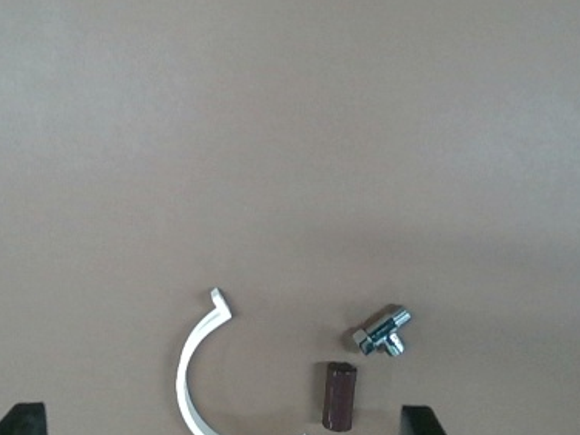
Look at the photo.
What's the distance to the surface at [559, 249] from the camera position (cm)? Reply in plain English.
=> Along the camera's viewing axis, the surface at [559, 249] is 61.4 cm out.
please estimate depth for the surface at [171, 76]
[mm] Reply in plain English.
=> The camera is separated from the surface at [171, 76] by 555 mm.
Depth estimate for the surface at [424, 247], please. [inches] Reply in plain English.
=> From the viewpoint of this photo, the surface at [424, 247] is 23.6 in away.
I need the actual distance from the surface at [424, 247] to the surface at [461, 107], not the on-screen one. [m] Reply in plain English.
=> Going straight from the surface at [424, 247] to the surface at [461, 107] covers 0.141 m.
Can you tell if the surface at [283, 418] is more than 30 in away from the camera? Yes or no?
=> No.
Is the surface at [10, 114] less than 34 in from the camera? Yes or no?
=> Yes.
